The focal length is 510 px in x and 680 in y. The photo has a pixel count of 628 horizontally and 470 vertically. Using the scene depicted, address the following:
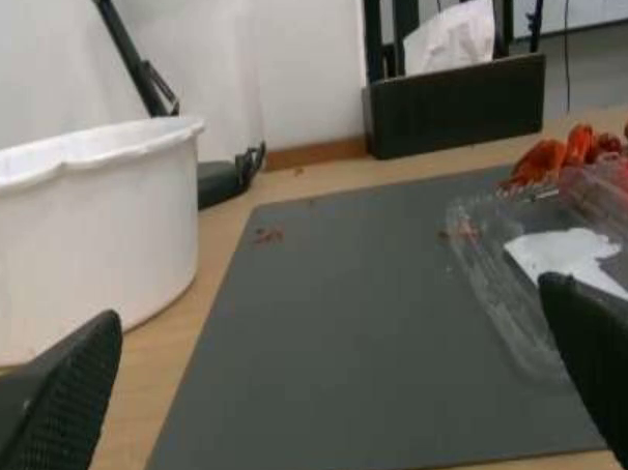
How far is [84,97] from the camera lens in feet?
2.618

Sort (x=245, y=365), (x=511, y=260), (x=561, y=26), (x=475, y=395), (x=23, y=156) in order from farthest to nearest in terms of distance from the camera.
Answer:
(x=561, y=26) > (x=23, y=156) > (x=511, y=260) > (x=245, y=365) > (x=475, y=395)

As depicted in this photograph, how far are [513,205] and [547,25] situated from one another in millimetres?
2419

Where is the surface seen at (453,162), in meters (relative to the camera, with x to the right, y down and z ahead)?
(0.165, -0.065, 0.621)

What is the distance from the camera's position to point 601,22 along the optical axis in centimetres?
251.8

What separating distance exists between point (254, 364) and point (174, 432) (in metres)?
0.056

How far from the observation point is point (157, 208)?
328 mm

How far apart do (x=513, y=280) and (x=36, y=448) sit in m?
0.276

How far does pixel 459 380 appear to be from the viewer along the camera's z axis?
0.232 metres

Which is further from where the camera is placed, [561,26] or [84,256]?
[561,26]

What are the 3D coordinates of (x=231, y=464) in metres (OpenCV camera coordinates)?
(-0.034, 0.071, 0.203)

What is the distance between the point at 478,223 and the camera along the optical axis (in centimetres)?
39.0

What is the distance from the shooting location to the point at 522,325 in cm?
25.7

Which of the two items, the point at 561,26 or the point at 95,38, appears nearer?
the point at 95,38

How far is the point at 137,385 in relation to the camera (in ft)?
0.891

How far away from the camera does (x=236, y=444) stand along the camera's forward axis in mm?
214

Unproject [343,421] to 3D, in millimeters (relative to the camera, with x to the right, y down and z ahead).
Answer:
(12, 61, 217)

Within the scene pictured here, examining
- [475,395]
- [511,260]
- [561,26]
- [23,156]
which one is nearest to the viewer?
[475,395]

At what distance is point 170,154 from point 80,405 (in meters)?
0.245

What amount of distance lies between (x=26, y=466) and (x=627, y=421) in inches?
4.10

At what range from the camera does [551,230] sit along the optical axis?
1.153 feet

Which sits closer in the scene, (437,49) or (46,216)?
(46,216)

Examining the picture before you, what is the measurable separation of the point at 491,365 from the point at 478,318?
0.043 meters
